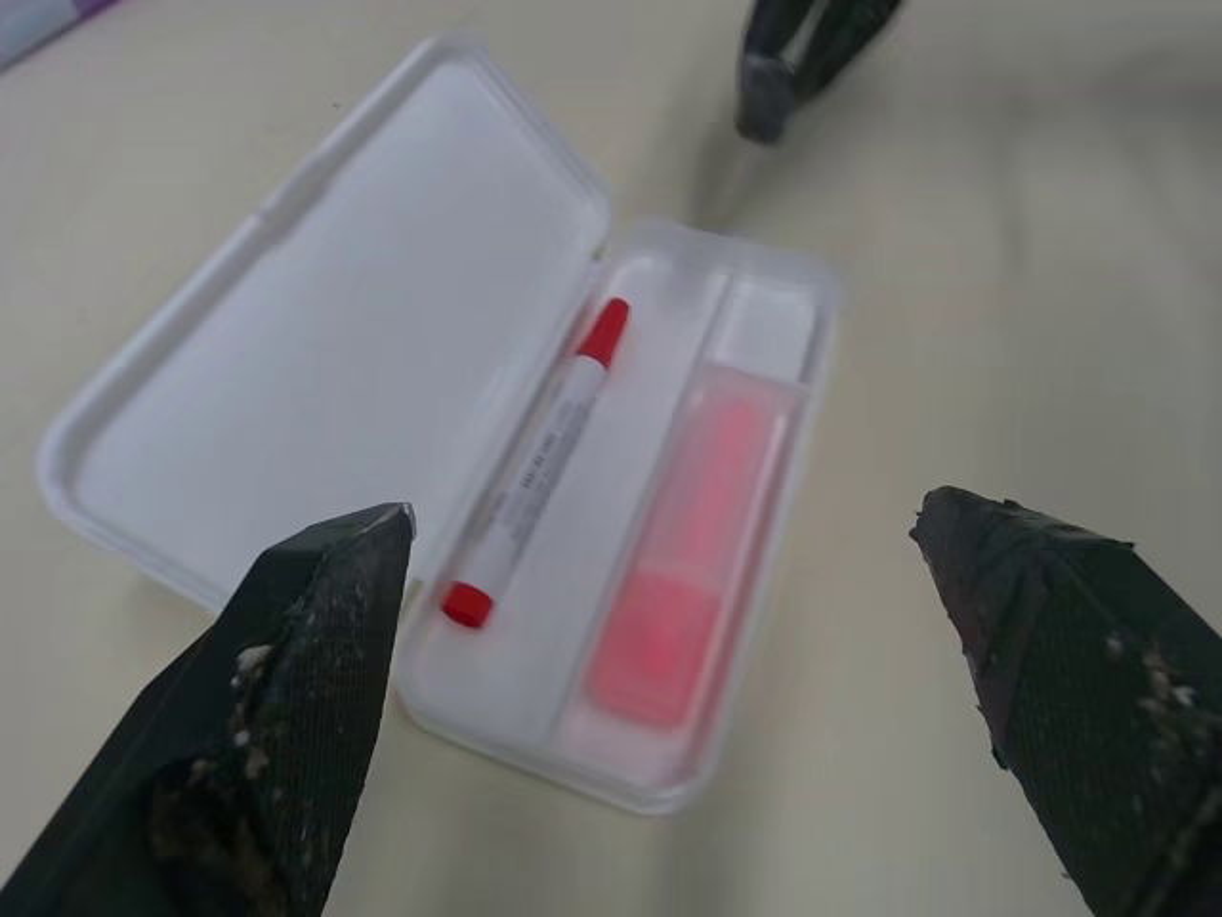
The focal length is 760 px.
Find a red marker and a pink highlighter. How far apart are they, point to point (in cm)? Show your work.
Red marker: at (482, 581), depth ≈ 20.5 cm
Pink highlighter: at (680, 583), depth ≈ 20.1 cm
Gap in the image plane ≈ 5.4 cm
Depth gap = 20.5 - 20.1 = 0.4 cm
Distance = sqrt(gap in the image plane^2 + depth gap^2) = sqrt(5.4^2 + 0.4^2) = 5.4 cm
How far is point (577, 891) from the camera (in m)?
0.17
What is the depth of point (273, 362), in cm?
18.6
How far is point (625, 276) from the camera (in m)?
0.28
